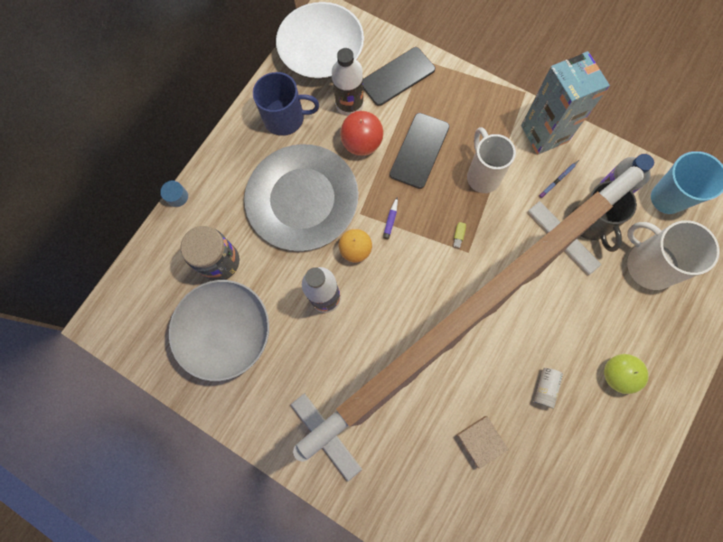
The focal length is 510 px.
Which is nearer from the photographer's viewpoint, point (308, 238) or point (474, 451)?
point (474, 451)

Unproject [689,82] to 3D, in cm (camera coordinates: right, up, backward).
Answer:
(108.2, 62.2, -168.7)

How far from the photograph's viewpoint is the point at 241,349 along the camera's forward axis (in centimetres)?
91.3

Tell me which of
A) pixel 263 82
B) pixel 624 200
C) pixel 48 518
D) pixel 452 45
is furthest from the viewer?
pixel 452 45

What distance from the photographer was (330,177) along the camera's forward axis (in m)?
0.99

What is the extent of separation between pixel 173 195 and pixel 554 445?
2.675 feet

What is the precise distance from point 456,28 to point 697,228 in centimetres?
123.1

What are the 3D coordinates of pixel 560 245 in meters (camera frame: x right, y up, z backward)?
(0.252, 0.033, -0.646)

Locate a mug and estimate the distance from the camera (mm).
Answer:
(279, 97), 1027 mm

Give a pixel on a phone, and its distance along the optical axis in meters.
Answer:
[398,76], 1.035 meters

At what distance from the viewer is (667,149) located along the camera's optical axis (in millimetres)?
1631

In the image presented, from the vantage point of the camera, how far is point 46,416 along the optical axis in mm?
552

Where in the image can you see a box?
(483, 442)

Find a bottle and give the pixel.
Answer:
(321,289)

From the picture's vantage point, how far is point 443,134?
3.278 ft

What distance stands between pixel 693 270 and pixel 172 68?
1001 millimetres

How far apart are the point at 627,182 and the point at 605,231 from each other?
0.25 meters

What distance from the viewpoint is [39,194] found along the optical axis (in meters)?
0.84

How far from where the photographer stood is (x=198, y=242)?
859mm

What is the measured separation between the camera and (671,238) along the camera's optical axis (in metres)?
0.90

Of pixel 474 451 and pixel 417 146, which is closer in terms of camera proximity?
pixel 474 451
